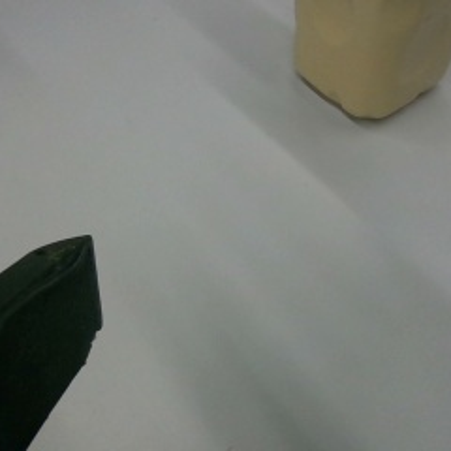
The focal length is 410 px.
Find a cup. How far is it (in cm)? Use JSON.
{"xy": [376, 49], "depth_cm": 20.7}
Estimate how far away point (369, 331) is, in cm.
19.1
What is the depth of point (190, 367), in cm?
18.4
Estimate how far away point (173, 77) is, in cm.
28.4
